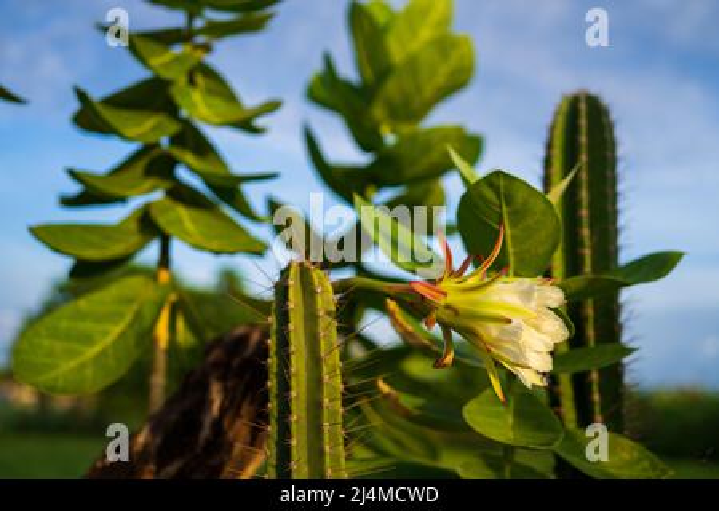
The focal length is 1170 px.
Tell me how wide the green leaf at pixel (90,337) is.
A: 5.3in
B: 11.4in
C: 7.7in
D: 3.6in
D
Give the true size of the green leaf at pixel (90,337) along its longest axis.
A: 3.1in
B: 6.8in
B
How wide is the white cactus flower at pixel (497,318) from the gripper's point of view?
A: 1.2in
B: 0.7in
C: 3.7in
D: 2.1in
C
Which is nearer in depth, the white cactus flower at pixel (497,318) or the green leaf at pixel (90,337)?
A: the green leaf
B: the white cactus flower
B
